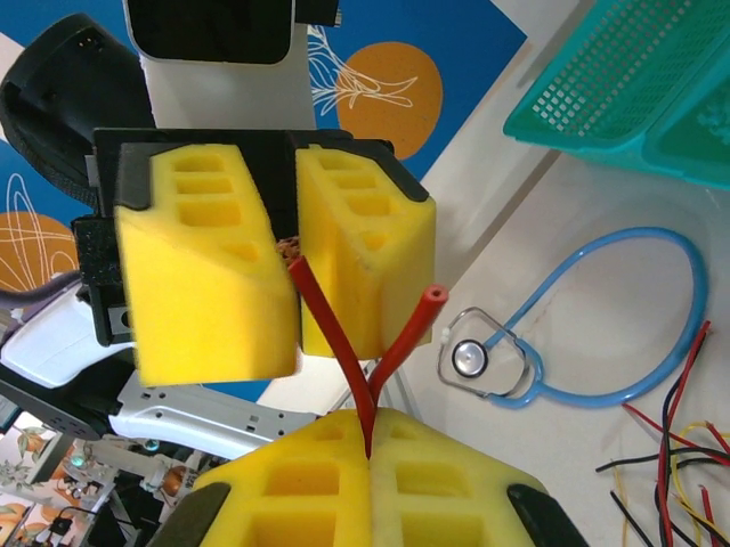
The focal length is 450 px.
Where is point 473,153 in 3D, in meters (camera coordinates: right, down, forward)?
(0.170, -0.184, 0.686)

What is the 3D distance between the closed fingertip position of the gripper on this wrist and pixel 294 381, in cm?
72.0

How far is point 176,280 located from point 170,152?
4.6 centimetres

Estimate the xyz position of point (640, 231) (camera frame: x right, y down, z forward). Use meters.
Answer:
(0.274, -0.041, 0.438)

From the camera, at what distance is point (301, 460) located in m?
0.072

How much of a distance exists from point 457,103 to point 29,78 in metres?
0.587

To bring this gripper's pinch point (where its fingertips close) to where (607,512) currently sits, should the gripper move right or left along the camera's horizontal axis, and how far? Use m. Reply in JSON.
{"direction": "right", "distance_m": 0.180}

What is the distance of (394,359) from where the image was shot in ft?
0.224

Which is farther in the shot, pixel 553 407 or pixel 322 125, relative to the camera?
pixel 322 125

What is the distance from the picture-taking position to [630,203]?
1.567 feet

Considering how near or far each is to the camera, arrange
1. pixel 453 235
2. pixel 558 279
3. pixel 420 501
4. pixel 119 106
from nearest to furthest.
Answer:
pixel 420 501 → pixel 119 106 → pixel 558 279 → pixel 453 235

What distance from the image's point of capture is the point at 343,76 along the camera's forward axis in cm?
62.3

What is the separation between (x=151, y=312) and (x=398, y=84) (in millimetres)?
632

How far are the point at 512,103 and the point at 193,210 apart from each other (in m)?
0.683

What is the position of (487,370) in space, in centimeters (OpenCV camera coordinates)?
(14.6, 11.4, 52.5)

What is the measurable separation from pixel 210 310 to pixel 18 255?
75.9 cm

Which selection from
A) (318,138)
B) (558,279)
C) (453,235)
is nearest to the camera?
(318,138)

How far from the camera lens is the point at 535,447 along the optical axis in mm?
412

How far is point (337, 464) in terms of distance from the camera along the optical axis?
7.1 cm

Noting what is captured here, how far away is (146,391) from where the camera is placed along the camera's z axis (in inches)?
16.89

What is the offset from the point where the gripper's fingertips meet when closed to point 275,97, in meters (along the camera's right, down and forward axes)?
(-0.028, -0.087, 0.040)

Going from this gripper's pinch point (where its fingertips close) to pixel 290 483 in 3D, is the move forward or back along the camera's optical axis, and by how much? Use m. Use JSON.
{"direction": "back", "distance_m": 0.021}

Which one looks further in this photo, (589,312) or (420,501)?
(589,312)

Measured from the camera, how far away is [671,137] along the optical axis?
33.9 cm

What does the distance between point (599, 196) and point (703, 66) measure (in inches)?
7.77

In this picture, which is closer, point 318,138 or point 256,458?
point 256,458

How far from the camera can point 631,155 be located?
1.262ft
